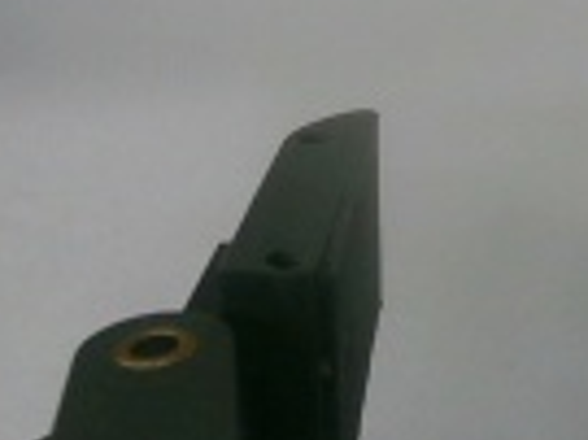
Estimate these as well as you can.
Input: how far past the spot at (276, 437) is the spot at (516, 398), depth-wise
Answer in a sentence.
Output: The difference in camera distance, the spot at (516, 398) minus the spot at (276, 437), is 5.5 centimetres.
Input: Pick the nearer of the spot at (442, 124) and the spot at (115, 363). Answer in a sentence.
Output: Checking the spot at (442, 124) against the spot at (115, 363), the one with less depth is the spot at (115, 363).
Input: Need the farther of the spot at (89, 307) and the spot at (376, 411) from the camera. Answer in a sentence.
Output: Comparing the spot at (376, 411) and the spot at (89, 307), the more distant object is the spot at (89, 307).
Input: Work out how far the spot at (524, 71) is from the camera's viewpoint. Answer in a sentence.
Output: The spot at (524, 71) lies at roughly 16.5 centimetres from the camera.
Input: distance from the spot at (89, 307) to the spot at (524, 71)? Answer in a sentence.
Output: A straight line from the spot at (89, 307) to the spot at (524, 71) would be 8.8 centimetres long.
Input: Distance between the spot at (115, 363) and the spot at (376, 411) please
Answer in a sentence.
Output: The distance of the spot at (115, 363) from the spot at (376, 411) is about 7.7 centimetres.
